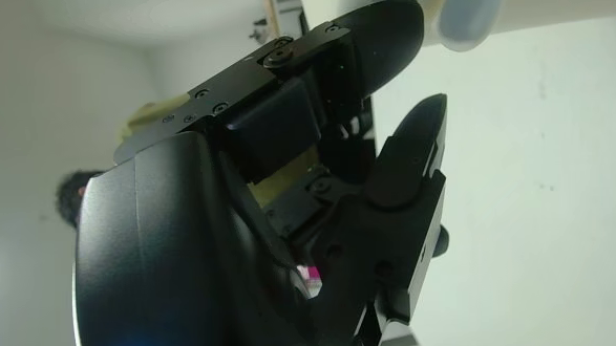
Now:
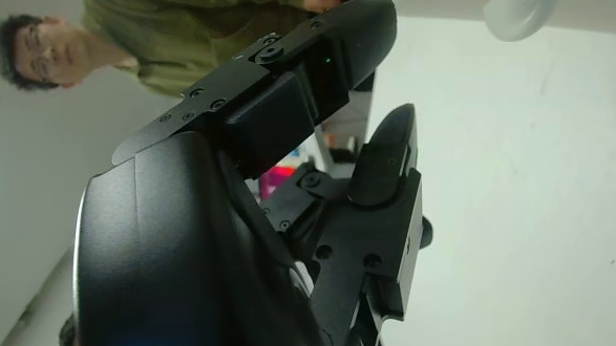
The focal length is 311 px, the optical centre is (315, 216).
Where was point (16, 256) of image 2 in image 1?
out of view
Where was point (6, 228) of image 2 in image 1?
[61, 337]
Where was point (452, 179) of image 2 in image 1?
[475, 209]
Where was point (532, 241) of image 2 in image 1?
[585, 261]
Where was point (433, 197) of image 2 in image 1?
[461, 231]
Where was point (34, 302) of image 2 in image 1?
out of view
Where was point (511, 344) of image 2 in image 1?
out of view
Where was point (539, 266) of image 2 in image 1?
[603, 290]
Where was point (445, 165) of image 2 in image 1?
[463, 195]
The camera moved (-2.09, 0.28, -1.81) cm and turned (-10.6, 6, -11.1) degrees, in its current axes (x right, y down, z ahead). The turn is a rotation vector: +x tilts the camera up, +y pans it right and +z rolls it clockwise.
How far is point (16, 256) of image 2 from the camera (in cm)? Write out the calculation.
Match in image 1: out of view, so can't triangulate
Depth ≈ 244.6 cm
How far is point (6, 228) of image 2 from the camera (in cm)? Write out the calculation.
Match in image 1: (61, 337)
Lens distortion: small
Corrected for the turn = (61, 337) rotated by (10.6, -6, 11.1) degrees = (-1, 227)
Disparity in x = -1 - 6 = -7 px, too small to triangulate
Depth ≈ 235.2 cm
